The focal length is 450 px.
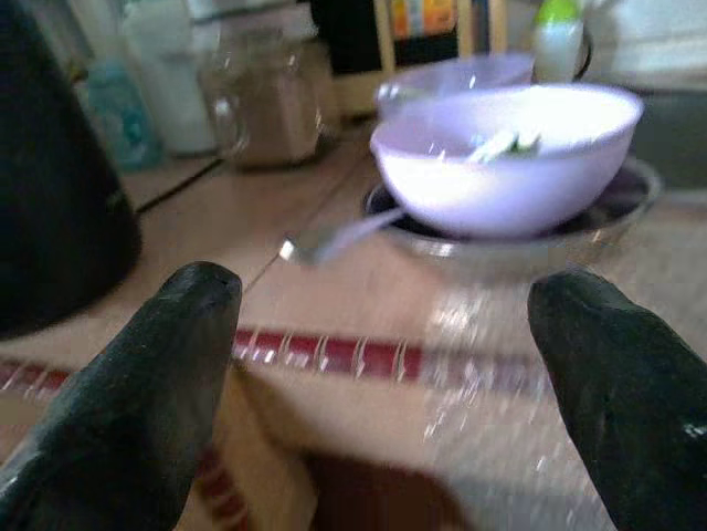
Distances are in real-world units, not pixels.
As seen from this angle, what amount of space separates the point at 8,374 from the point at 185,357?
0.26m

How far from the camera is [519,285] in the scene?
23.0cm

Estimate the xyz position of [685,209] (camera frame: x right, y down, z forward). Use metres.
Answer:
(0.197, -0.034, 0.265)

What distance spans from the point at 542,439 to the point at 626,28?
0.58 meters

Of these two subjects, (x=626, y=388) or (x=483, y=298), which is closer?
(x=626, y=388)

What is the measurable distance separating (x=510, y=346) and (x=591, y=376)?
129 mm

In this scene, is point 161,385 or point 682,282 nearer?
point 161,385

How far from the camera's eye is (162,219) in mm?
411

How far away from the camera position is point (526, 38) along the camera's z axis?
0.58m

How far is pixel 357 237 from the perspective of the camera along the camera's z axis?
0.718ft

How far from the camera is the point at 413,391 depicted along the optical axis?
0.20 m

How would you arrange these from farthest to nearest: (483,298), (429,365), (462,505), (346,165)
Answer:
(346,165), (462,505), (483,298), (429,365)

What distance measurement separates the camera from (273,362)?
9.11 inches

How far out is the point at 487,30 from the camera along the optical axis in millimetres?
461

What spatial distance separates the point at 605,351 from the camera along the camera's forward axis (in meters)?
0.07

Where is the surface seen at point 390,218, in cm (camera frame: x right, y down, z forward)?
(1.9, -2.6, 25.0)

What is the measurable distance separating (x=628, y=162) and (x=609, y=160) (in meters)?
0.07

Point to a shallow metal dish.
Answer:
(620,210)
